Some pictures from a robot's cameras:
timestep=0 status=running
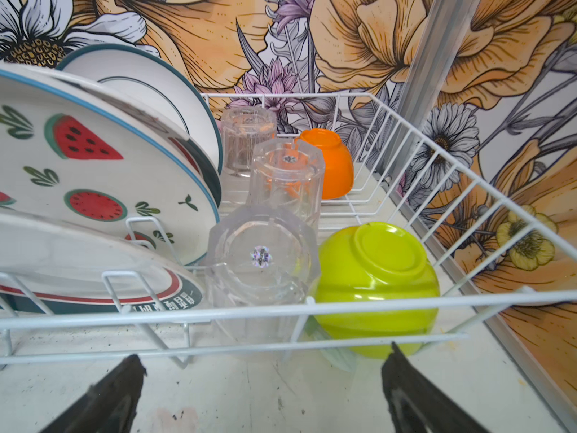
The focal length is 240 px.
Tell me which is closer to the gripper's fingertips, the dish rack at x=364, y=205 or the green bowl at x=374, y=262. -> the green bowl
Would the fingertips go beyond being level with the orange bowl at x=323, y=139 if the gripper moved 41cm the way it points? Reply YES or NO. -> YES
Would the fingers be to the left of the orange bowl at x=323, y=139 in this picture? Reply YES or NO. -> YES
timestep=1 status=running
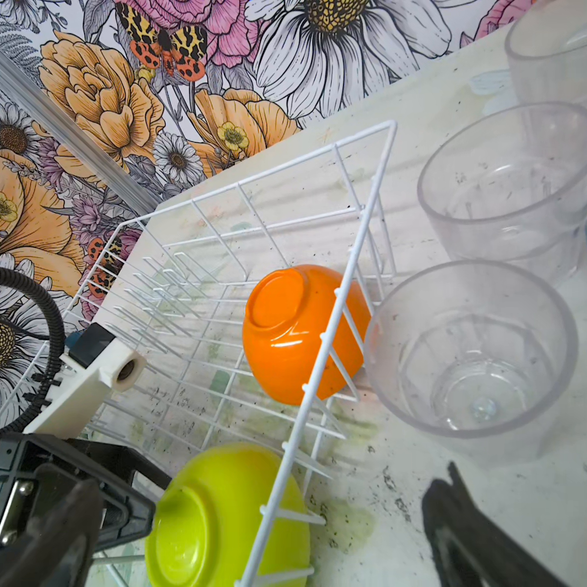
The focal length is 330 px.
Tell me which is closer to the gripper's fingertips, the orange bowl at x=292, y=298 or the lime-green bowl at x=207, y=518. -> the lime-green bowl
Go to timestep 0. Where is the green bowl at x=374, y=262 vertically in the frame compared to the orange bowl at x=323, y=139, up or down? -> down
